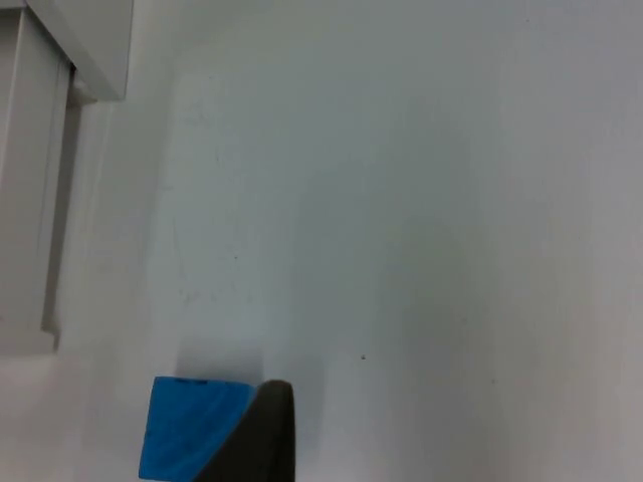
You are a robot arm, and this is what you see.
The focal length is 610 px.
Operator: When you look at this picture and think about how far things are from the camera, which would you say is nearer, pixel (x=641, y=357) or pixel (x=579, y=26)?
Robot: pixel (x=641, y=357)
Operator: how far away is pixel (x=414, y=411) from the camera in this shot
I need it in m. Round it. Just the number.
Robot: 0.34
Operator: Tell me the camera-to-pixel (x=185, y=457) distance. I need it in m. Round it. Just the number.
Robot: 0.30
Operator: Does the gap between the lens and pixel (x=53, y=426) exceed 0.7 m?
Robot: no
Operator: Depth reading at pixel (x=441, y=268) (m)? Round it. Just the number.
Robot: 0.37
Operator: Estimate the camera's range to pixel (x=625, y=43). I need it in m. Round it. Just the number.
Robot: 0.41
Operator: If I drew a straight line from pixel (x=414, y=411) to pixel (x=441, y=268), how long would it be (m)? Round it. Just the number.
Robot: 0.09
